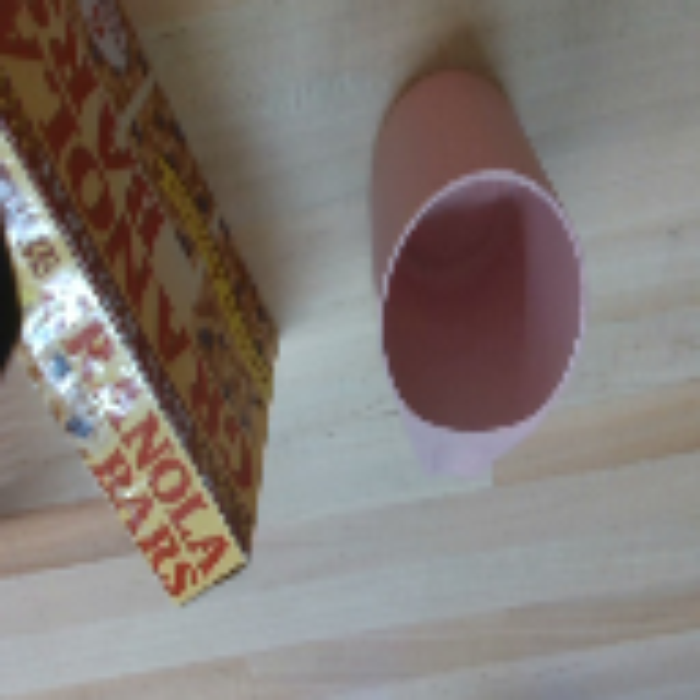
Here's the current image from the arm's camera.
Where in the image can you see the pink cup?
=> (473, 276)
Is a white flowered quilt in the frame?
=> No.
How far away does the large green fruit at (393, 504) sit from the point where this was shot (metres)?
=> I don't see a large green fruit.
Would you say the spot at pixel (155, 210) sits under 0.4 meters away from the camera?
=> Yes.
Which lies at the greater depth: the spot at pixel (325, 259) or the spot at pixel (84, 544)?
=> The spot at pixel (84, 544).
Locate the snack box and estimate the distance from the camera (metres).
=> (139, 330), 0.221 meters
